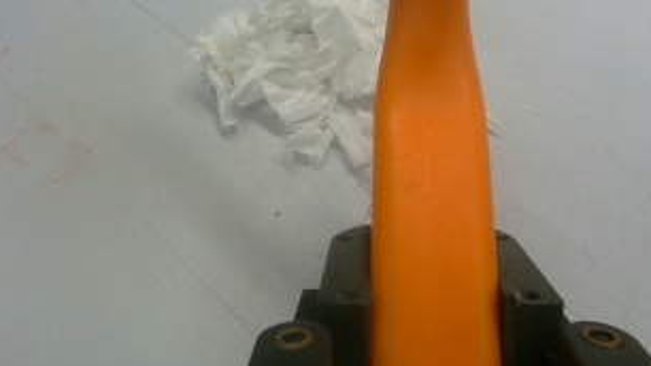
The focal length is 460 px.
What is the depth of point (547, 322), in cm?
7.5
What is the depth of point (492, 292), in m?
0.081
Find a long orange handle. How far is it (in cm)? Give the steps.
Location: (435, 196)
Edges: (373, 238), (494, 238)
Apparent span = 494 - 373 = 121 px
Physical span: about 2.2 cm
Distance from the camera = focal length * physical span / apparent span = 460 * 2.2 / 121 = 8.4 cm
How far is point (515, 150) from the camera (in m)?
0.230
